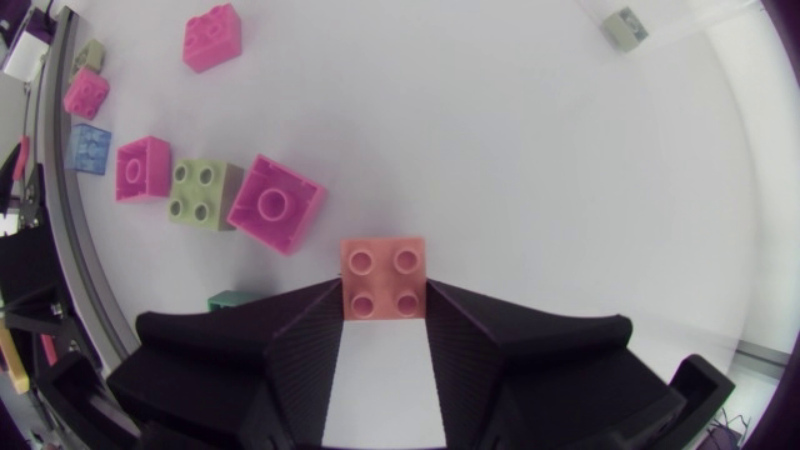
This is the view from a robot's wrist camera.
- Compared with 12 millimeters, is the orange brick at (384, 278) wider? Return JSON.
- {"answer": true}
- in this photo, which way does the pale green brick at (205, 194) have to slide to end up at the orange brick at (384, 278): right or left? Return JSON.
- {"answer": "right"}
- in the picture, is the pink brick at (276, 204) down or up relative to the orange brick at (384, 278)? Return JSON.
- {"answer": "up"}
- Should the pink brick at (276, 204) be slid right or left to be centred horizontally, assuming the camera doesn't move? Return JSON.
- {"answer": "right"}
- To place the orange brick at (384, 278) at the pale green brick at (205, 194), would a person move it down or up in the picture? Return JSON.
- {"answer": "up"}
